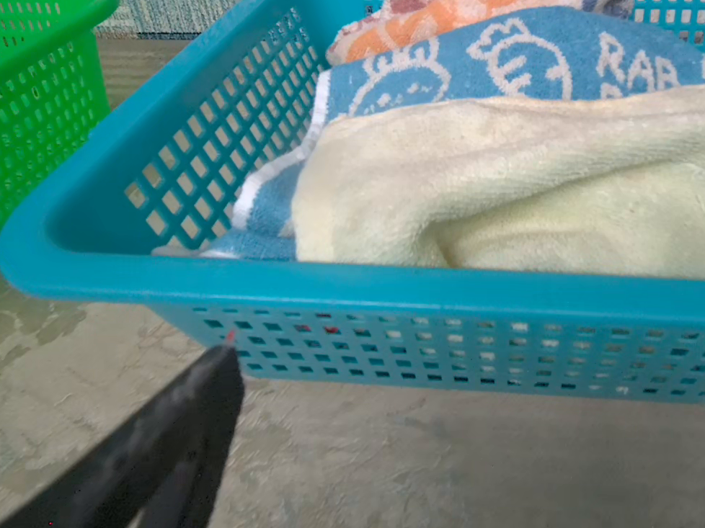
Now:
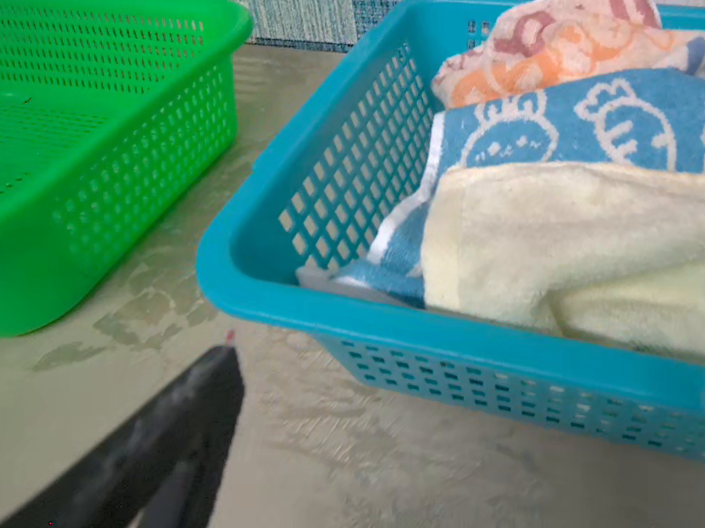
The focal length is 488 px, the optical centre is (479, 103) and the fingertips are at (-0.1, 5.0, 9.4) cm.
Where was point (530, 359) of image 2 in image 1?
[412, 295]
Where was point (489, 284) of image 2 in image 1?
[366, 226]
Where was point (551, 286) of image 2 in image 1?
[432, 216]
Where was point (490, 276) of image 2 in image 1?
[366, 218]
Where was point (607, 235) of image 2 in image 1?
[493, 158]
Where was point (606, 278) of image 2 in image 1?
[494, 204]
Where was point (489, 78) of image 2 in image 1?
[383, 36]
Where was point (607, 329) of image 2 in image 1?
[501, 262]
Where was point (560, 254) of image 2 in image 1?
[442, 183]
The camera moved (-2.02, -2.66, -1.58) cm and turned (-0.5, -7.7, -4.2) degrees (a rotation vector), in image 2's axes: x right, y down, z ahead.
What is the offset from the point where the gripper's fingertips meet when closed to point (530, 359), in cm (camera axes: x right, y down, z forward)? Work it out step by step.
In image 1: (412, 295)
Lens distortion: small
Corrected for the turn = (412, 295) rotated by (0.5, 7.7, 4.2) degrees = (465, 285)
Disparity in y = 285 - 359 = -74 px
Pixels from centre = 285 - 103 = 182 px
Depth = (focal length × move down - pixels from centre × move ahead) / disparity = (488 × (-2.66) - 182 × (-1.58)) / (-74) = (-1298.08 - (-287.56)) / (-74) = -1010.52 / (-74) = 13.7 cm
Right of the camera ≈ 1.4 cm
Down from the camera ≈ 6.7 cm
Offset = (right, down, depth) - fingertips = (1.4, 6.7, 13.7) - (-0.1, 5.0, 9.4) = (1.5, 1.7, 4.3) cm
Between the fingers? no
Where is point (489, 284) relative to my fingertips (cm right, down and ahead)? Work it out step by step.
In image 1: (366, 226)
Lens distortion: small
Corrected for the turn = (366, 226) rotated by (0.5, 7.7, 4.2) degrees = (425, 213)
Disparity in y = 213 - 284 = -71 px
Pixels from centre = 213 - 103 = 110 px
Depth = (focal length × move down - pixels from centre × move ahead) / disparity = (488 × (-2.66) - 110 × (-1.58)) / (-71) = (-1298.08 - (-173.8)) / (-71) = -1124.28 / (-71) = 15.8 cm
Right of the camera ≈ 0.3 cm
Down from the camera ≈ 5.6 cm
Offset = (right, down, depth) - fingertips = (0.3, 5.6, 15.8) - (-0.1, 5.0, 9.4) = (0.4, 0.6, 6.4) cm
Between the fingers? no
